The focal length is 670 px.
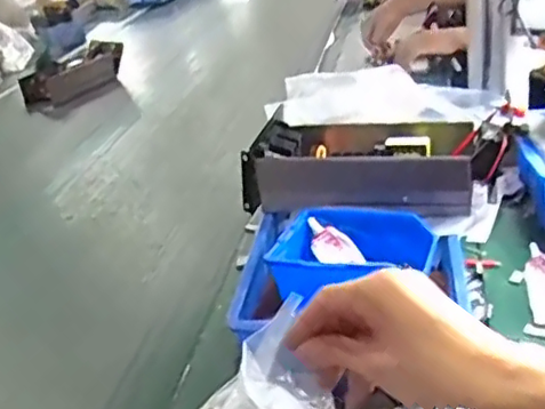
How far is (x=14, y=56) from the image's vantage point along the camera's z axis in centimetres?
180.2

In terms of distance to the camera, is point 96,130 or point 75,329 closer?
point 75,329

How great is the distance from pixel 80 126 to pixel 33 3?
0.986m

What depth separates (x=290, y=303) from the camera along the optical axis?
538 millimetres

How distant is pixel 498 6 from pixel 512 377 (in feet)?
1.707

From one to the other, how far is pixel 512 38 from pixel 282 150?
0.308 m

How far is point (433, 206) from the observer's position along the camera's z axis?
0.664 metres

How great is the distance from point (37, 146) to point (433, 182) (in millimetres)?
1033

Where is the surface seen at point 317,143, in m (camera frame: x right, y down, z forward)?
(0.051, -0.069, 0.762)

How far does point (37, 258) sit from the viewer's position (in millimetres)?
1266

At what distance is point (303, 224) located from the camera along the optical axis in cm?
64.7

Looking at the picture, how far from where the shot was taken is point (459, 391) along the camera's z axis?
0.363 metres

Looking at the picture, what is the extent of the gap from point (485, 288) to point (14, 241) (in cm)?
89.1

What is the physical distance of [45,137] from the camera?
4.693 feet

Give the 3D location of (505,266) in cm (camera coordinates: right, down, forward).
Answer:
(25.1, 6.7, 71.7)

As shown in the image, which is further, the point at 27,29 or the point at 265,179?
the point at 27,29

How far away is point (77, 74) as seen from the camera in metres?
1.603

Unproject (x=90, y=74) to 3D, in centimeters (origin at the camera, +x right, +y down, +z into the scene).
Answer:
(-42.7, -30.5, 160.4)

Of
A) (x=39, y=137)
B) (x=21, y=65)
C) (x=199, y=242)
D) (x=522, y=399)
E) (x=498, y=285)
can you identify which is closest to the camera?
(x=522, y=399)

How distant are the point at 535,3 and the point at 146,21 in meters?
2.080

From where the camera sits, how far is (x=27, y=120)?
4.770ft

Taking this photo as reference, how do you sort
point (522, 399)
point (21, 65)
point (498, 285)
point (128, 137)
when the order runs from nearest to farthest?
1. point (522, 399)
2. point (498, 285)
3. point (128, 137)
4. point (21, 65)
